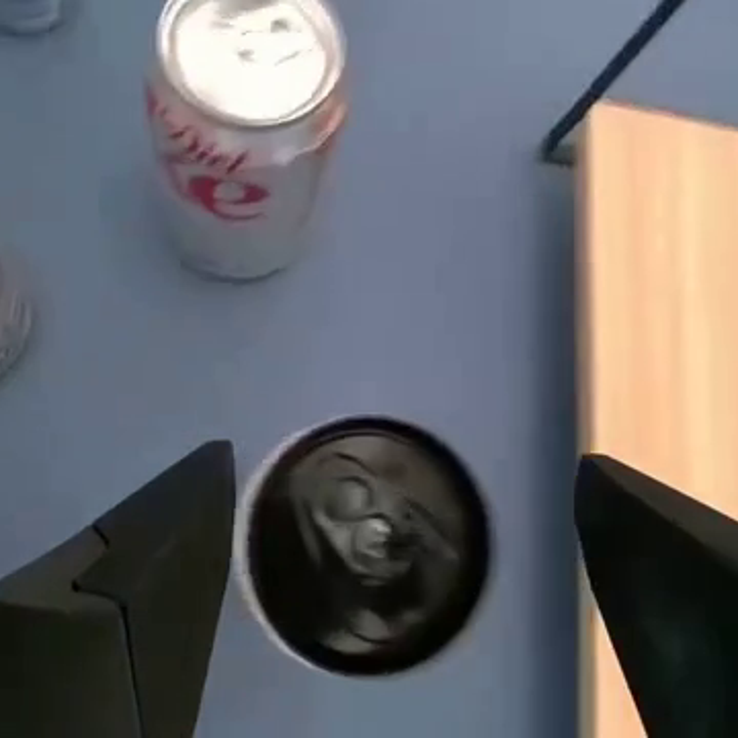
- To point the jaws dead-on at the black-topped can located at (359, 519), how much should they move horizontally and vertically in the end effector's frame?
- left 0.9 cm / down 2.9 cm
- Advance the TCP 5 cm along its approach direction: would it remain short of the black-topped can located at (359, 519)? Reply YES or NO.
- NO
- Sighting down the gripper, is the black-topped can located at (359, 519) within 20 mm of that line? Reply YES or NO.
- NO
